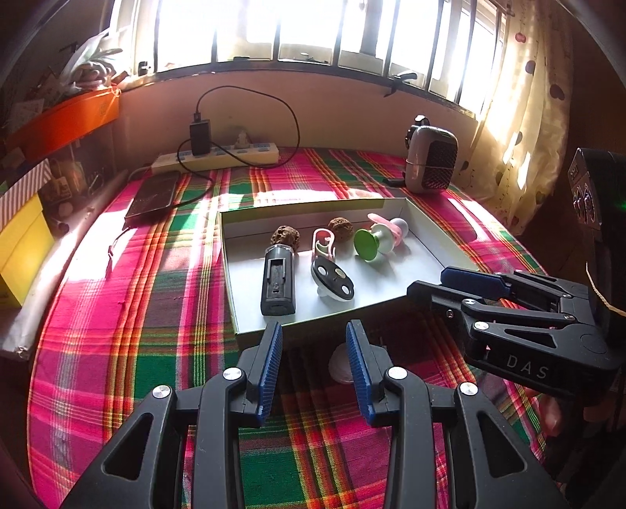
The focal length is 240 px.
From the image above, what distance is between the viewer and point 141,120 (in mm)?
369

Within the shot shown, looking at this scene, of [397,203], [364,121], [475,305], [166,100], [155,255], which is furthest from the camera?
[364,121]

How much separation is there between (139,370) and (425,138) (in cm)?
48.7

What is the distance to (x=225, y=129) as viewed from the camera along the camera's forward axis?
462 millimetres

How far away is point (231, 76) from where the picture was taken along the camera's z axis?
0.382 meters

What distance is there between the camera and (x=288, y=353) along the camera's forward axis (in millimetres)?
170

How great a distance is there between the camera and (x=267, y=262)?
0.675 feet

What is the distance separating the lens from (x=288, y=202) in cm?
32.4

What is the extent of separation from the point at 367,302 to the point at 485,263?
0.214m

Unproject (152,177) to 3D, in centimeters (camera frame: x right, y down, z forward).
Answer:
(-29.8, -16.4, 35.2)

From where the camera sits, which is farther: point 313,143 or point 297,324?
point 313,143

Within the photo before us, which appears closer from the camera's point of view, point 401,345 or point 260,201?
point 401,345

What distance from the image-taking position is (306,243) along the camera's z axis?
0.262m

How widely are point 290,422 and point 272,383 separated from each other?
2.82 inches

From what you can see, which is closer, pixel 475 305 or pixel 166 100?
pixel 475 305

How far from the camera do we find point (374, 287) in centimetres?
22.7

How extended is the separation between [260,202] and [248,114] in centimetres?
30.3

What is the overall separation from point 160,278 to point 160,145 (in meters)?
0.423

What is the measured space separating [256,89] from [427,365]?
57.7 centimetres

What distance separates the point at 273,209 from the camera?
252 millimetres

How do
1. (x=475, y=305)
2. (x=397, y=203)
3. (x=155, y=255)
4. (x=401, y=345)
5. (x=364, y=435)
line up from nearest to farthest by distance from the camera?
1. (x=475, y=305)
2. (x=364, y=435)
3. (x=401, y=345)
4. (x=155, y=255)
5. (x=397, y=203)

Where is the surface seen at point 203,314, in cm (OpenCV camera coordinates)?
(-9.2, 4.1, 18.5)

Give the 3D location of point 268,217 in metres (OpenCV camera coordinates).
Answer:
(-0.048, -0.053, 0.256)
